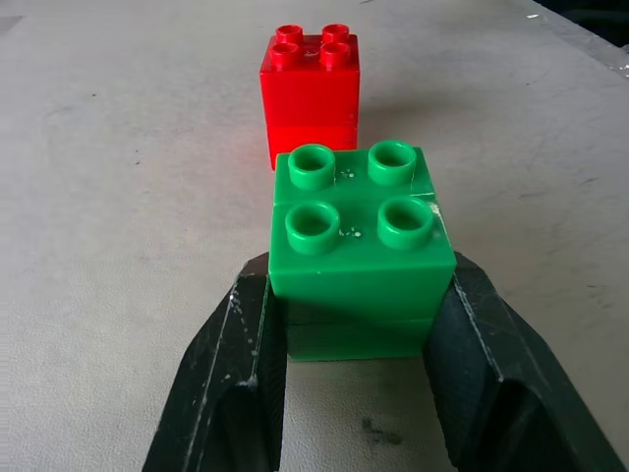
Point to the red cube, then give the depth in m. 310,83, 0.114 m
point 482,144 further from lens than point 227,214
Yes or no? Yes
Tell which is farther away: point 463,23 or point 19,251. Point 463,23
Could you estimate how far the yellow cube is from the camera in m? No yellow cube in view
